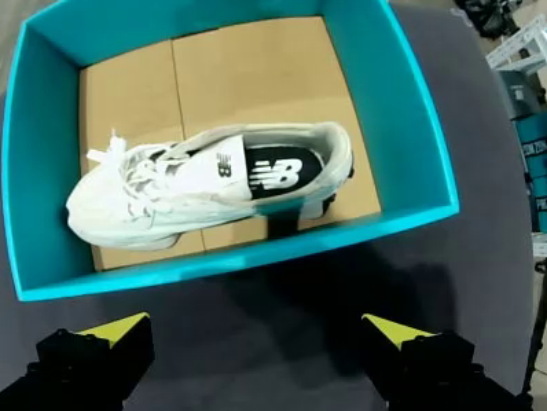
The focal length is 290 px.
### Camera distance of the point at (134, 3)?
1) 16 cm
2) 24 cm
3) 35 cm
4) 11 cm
2

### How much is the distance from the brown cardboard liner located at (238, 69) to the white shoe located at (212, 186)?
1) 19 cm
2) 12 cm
1

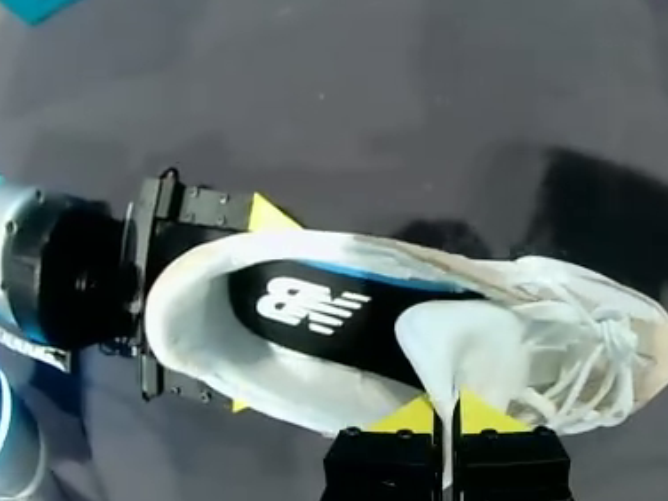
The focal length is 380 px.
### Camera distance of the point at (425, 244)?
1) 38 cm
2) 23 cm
2

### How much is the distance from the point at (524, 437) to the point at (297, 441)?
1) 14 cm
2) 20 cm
2

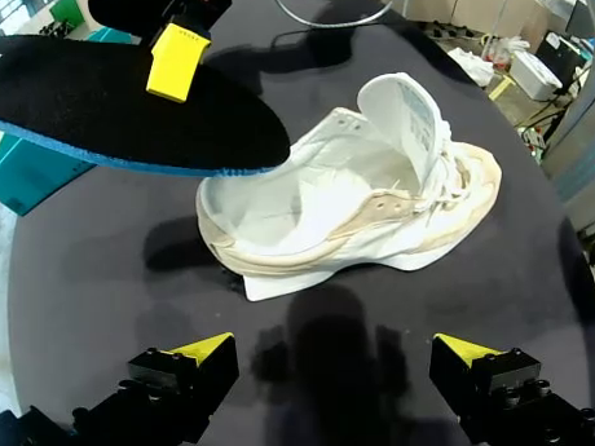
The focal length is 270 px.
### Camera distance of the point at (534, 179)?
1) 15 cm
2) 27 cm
2

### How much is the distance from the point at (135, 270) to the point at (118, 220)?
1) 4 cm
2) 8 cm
2

